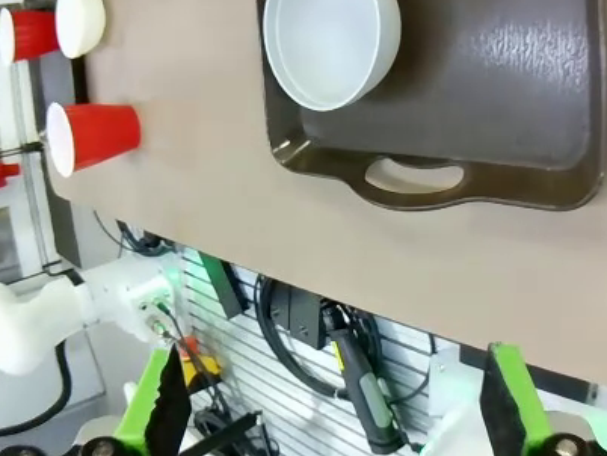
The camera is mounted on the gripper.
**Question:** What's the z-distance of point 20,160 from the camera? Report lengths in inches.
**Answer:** About 152.6 in.

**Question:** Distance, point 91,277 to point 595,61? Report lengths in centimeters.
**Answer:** Straight line: 98.1 cm.

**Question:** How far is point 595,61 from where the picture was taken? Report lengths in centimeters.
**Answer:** 26.4 cm from the camera.

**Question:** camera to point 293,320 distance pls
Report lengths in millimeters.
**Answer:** Looks like 789 mm.

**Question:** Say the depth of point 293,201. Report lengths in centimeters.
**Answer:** Looks like 51.0 cm.

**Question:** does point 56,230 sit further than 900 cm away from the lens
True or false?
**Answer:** false

